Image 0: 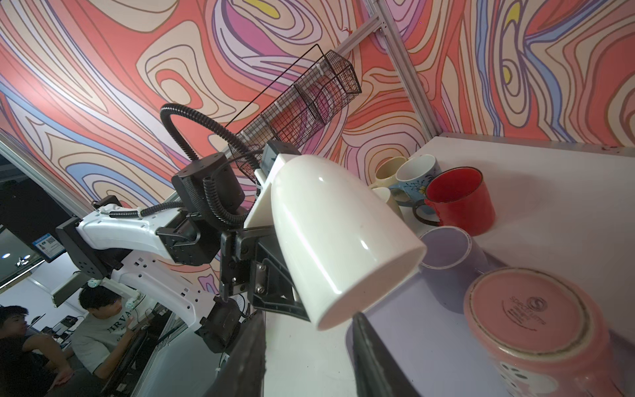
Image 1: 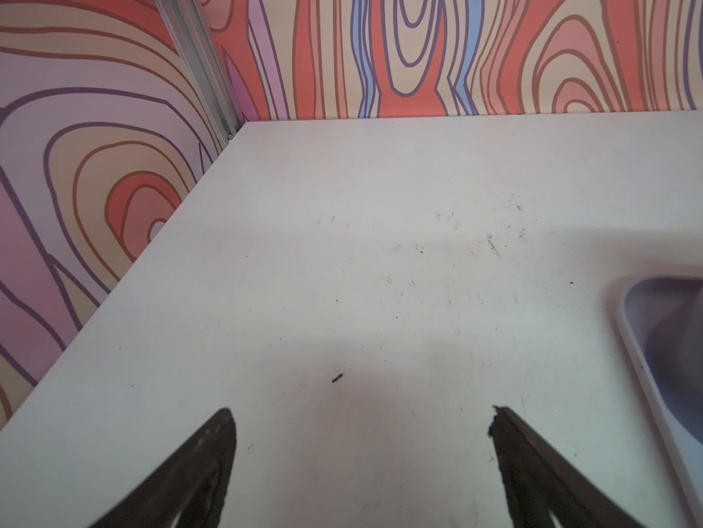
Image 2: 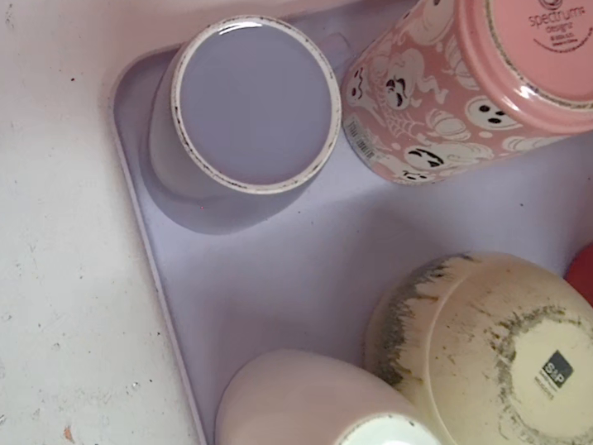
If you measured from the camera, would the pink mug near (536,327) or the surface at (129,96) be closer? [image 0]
the pink mug near (536,327)
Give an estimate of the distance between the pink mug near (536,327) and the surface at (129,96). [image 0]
88.5 cm
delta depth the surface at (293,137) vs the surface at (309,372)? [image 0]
28.8 cm
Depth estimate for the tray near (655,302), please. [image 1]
17.8 cm
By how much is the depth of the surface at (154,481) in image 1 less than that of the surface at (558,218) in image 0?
25.6 cm
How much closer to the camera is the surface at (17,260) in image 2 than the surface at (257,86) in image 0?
38.8 cm
